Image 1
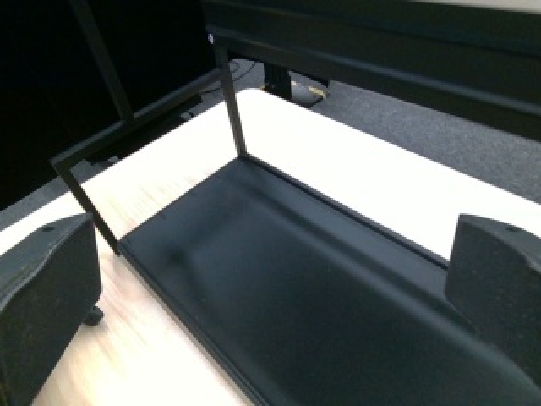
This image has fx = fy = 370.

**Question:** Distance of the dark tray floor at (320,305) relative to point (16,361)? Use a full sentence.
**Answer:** Between point (16,361) and the dark tray floor at (320,305), the distance is 26.1 centimetres.

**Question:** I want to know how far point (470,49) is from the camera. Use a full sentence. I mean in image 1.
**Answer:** As far as I can tell, point (470,49) is 19.3 centimetres from the camera.

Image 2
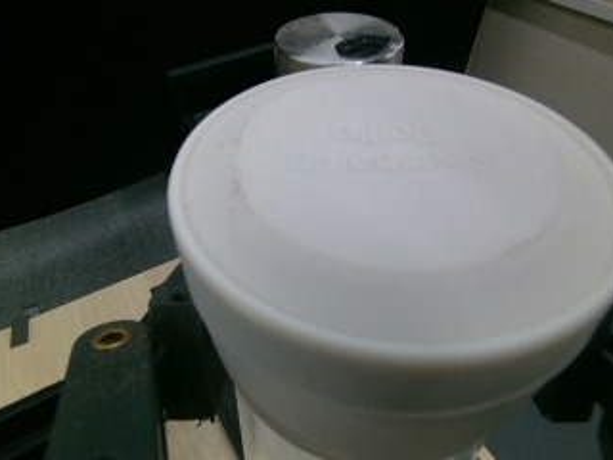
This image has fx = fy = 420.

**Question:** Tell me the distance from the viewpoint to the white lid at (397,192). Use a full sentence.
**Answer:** The white lid at (397,192) lies at roughly 6.0 centimetres from the camera.

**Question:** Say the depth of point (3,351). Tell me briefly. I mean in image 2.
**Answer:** The camera's distance to point (3,351) comes out to 51.9 centimetres.

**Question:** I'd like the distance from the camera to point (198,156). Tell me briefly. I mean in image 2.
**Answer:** The depth at point (198,156) is 6.7 centimetres.

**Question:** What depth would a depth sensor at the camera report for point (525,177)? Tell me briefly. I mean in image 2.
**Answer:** The depth of point (525,177) is 6.2 centimetres.

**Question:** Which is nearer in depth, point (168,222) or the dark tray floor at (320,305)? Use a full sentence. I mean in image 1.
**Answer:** Between point (168,222) and the dark tray floor at (320,305), the one that comes first in depth is the dark tray floor at (320,305).

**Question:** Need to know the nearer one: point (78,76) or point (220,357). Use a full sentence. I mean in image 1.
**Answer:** In the comparison between point (78,76) and point (220,357), the closer to the camera is point (220,357).

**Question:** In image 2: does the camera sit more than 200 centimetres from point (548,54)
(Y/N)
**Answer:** N

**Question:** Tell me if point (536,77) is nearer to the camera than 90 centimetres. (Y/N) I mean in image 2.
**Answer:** N

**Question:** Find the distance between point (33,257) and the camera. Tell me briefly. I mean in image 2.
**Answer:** Point (33,257) lies at roughly 138.4 centimetres from the camera.

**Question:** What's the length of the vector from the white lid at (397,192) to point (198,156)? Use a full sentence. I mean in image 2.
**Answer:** The 3D distance between the white lid at (397,192) and point (198,156) comes to 3.2 centimetres.

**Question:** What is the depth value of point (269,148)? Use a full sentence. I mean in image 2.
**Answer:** Relative to the camera, point (269,148) sits at a depth of 6.7 centimetres.

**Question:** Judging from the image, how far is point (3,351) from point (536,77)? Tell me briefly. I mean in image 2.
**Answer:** Point (3,351) and point (536,77) sit about 177.1 centimetres from each other.

